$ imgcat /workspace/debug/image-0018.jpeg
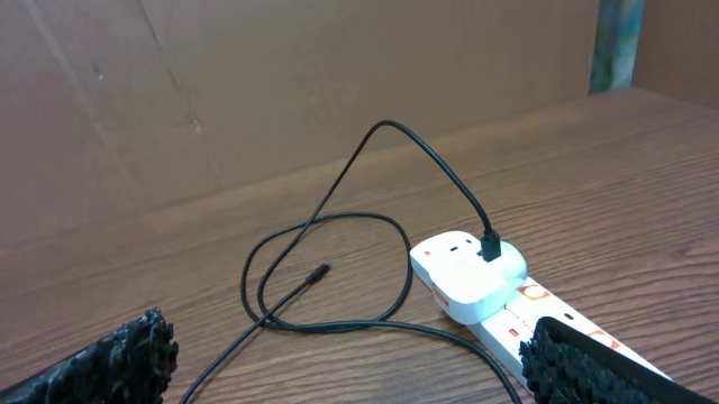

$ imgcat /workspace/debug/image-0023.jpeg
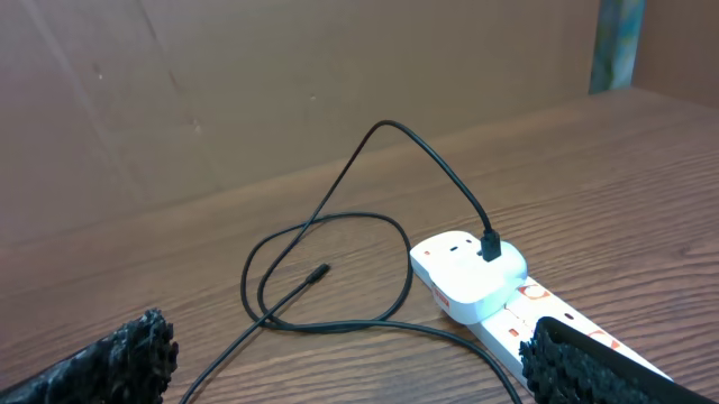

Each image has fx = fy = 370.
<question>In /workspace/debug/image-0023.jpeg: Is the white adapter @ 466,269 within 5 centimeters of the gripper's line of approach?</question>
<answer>no</answer>
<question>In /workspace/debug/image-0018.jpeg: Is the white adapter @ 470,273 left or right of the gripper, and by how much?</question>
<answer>right 8.3 centimeters</answer>
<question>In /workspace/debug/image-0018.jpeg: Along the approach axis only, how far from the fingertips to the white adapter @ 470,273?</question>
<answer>~15.1 centimeters</answer>
